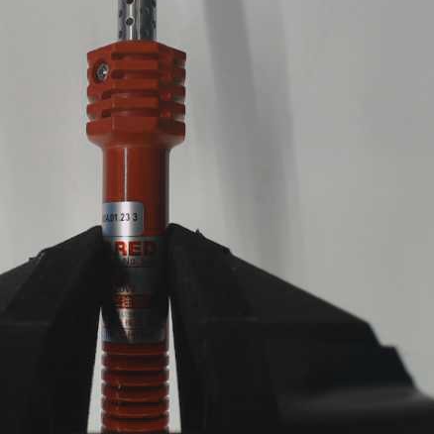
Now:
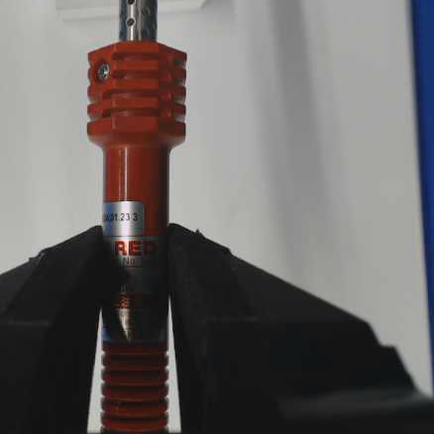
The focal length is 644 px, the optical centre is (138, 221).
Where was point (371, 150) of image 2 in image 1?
[432, 103]
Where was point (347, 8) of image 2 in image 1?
out of view
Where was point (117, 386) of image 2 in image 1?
moved
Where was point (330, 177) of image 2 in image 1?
[381, 136]
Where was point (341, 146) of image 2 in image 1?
[396, 98]
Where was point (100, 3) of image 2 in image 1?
out of view
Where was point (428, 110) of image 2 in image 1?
out of view
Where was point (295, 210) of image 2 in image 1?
[337, 175]
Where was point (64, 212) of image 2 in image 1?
[65, 176]
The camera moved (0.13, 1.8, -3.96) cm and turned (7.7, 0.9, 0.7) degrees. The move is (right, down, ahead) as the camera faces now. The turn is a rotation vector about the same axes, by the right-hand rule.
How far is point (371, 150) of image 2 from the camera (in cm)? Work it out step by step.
Match in image 1: (432, 103)
Lens distortion: small
Without the rotation = (432, 103) rotated by (-7.7, -0.9, -0.7) degrees = (414, 188)
Parallax in x = 414 - 371 = 43 px
Pixels from centre = 414 - 138 = 276 px
Depth = (focal length * move right - pixels from centre * move ahead) / parallax = (644 * 0.13 - 276 * (-3.96)) / 43 = (83.72 - (-1092.96)) / 43 = 1176.68 / 43 = 27.4 cm
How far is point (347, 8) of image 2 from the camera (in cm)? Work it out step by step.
Match in image 1: out of view, so can't triangulate
Estimated depth ~ 26.3 cm
